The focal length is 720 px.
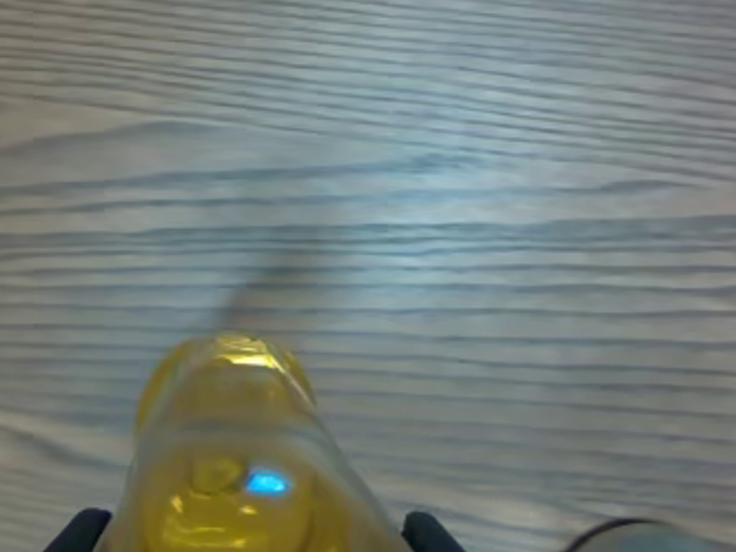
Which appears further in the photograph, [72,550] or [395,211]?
[395,211]

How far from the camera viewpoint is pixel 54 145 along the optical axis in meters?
0.260

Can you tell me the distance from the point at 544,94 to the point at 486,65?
0.91 inches

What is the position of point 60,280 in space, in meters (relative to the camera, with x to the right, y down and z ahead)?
(-0.117, 0.001, 0.261)

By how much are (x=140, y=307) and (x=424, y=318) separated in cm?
10.6

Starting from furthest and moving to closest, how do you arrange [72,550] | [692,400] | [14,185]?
1. [692,400]
2. [14,185]
3. [72,550]

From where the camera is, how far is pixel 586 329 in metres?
0.277

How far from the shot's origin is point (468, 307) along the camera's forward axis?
0.897 ft

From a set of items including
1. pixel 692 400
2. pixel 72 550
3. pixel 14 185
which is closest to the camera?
pixel 72 550

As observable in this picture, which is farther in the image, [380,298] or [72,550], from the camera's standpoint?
[380,298]

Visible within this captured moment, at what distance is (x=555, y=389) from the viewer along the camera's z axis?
276 mm

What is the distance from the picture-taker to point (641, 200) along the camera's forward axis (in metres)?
0.278

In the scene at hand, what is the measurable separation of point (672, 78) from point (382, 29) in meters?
0.104

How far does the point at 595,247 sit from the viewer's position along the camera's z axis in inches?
10.89

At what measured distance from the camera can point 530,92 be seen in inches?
10.79

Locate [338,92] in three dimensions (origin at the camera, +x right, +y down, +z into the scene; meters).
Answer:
(-0.012, -0.067, 0.268)

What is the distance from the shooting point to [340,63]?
268 mm

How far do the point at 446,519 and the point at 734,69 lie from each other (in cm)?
19.1

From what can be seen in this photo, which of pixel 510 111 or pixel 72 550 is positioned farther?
pixel 510 111

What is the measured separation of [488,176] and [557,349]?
0.068m

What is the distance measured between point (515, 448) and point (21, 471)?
0.618ft

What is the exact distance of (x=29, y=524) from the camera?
0.856 ft

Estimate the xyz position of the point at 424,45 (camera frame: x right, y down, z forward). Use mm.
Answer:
(19, -84, 271)
